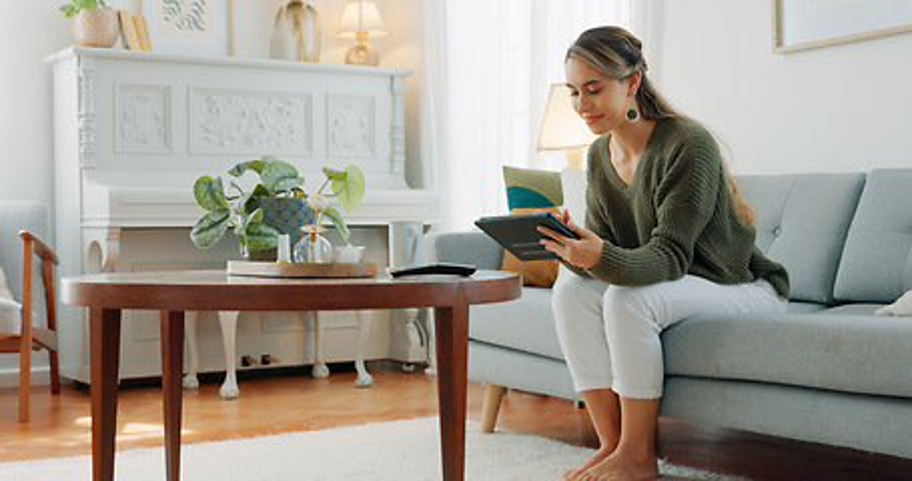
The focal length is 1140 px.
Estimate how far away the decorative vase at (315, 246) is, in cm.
230.3
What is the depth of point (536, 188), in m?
3.668
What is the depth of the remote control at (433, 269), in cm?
221.1
